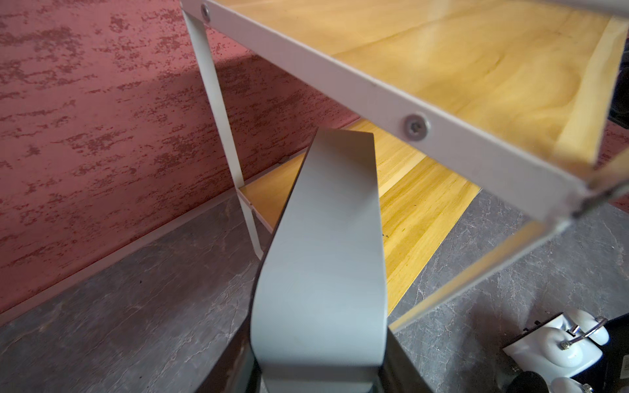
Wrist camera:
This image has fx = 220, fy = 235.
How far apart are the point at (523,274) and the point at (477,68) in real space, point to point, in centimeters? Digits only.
48.4
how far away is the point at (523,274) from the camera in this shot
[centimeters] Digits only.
39.6
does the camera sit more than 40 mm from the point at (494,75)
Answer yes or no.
Yes.
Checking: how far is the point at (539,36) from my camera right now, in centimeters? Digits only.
11.1
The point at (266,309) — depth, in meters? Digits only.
0.064
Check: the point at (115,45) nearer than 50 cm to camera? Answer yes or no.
Yes.
